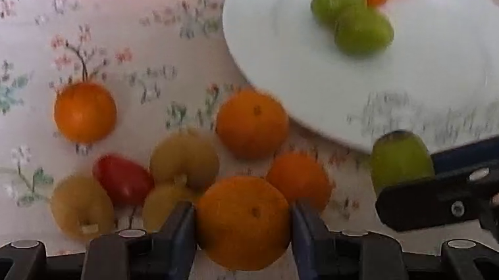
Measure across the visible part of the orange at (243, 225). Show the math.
Physical size ≈ 2.8 cm
Endpoints: (243, 176), (243, 270)
Size in the image = 270 − 176 = 94 px
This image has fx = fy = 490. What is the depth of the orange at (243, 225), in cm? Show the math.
Depth = focal length × physical size ÷ size in the image = 490 × 2.8 ÷ 94 = 14.6 cm
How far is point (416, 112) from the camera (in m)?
0.262
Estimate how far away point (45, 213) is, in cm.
20.7
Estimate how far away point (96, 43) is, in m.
0.287
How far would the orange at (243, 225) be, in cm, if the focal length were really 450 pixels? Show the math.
Depth = focal length × physical size ÷ size in the image = 450 × 2.8 ÷ 94 = 13.4 cm
